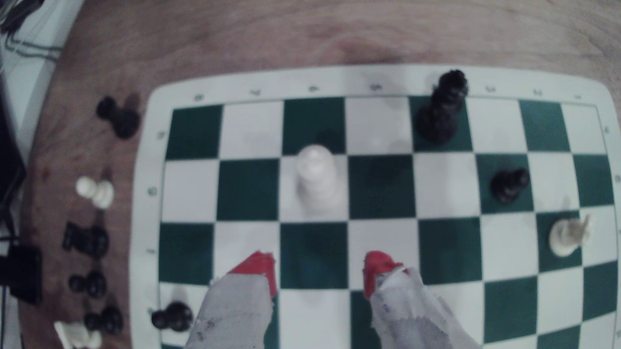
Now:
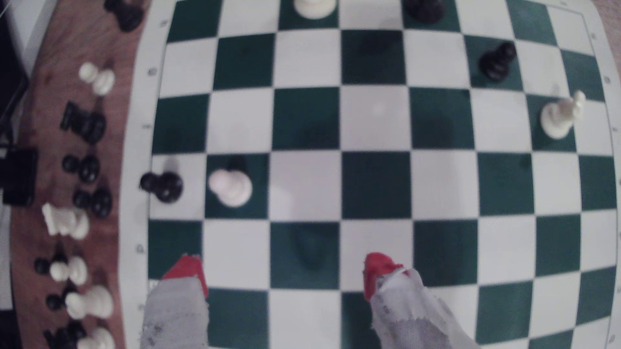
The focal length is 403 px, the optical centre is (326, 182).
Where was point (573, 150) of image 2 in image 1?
[579, 264]
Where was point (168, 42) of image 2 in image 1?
[167, 158]
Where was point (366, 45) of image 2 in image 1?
[375, 174]
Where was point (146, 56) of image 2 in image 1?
[145, 172]
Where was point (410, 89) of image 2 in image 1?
[420, 222]
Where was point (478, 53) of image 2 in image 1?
[490, 173]
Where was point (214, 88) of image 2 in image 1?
[218, 218]
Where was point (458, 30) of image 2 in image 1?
[470, 149]
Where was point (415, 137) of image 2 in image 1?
[423, 272]
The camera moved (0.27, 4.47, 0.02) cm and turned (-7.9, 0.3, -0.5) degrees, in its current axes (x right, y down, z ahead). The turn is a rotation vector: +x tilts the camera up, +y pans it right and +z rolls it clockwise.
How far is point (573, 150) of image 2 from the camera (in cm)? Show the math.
Same point in image 1: (579, 264)
Lens distortion: too large to triangulate
Depth ≈ 20.4 cm
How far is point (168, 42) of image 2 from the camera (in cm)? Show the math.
Same point in image 1: (167, 158)
Lens distortion: too large to triangulate
Depth ≈ 22.9 cm
